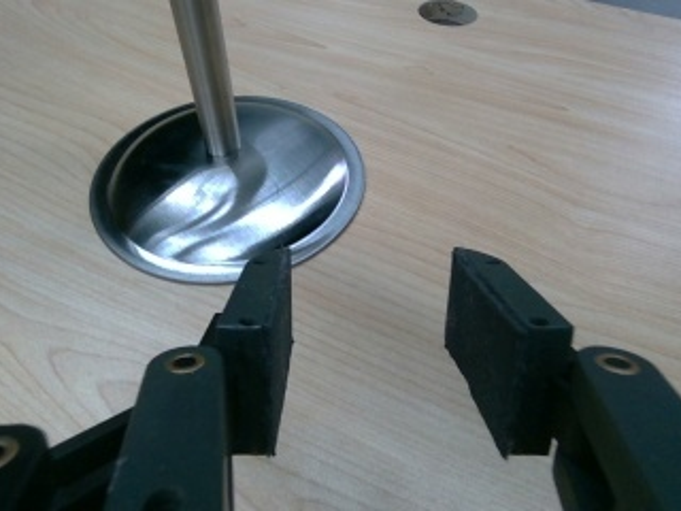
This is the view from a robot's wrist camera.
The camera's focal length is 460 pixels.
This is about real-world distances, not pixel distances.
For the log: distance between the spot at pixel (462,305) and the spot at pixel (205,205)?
Around 16.6 cm.
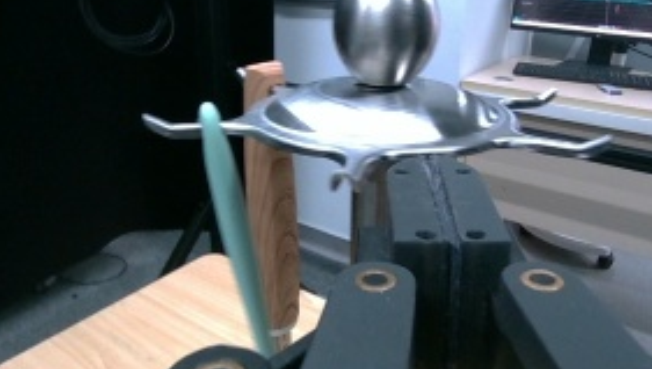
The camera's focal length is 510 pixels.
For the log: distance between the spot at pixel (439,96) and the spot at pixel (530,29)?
Around 169.9 cm.
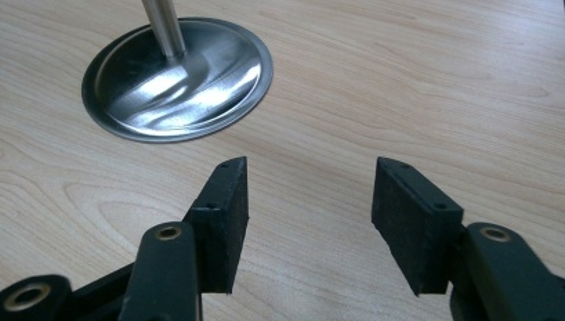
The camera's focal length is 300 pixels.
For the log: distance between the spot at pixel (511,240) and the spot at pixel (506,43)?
Around 28.5 cm.
